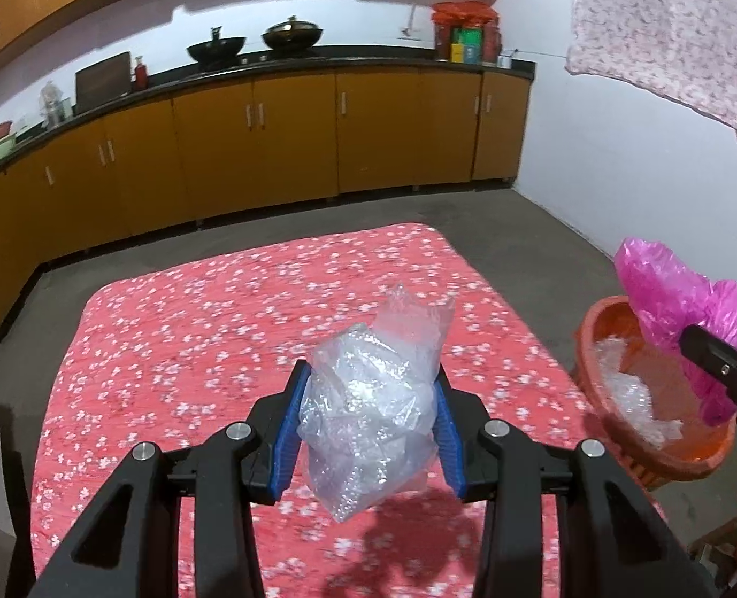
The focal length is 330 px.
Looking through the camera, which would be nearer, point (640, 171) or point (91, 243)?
point (640, 171)

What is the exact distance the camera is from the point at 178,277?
1.309ft

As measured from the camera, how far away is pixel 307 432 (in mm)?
90

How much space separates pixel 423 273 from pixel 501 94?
1.678m

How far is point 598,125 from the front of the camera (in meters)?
1.139

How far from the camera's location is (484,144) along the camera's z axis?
1.655 metres

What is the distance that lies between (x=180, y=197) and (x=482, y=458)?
1.680 meters

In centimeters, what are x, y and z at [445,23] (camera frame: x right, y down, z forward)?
(47.7, -169.2, 146.5)

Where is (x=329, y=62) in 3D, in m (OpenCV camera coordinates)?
(-0.176, -1.043, 1.181)

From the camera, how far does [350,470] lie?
82 millimetres

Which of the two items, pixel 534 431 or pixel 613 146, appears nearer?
pixel 534 431

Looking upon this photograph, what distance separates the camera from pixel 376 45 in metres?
1.589

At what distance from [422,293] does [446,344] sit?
0.260 ft

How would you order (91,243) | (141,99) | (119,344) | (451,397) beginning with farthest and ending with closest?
(91,243), (141,99), (119,344), (451,397)

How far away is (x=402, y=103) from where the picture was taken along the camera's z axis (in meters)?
1.403

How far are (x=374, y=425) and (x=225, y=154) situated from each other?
5.106 ft

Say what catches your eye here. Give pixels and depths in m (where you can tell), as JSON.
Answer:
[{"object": "white wall", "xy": [638, 167], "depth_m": 1.009}, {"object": "basin", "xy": [600, 322], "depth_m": 0.353}, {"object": "pink bag", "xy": [686, 306]}, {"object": "crumpled clear plastic bag", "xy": [370, 408]}, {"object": "red flowered cloth", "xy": [199, 343], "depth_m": 0.309}]

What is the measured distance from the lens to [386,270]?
405 mm
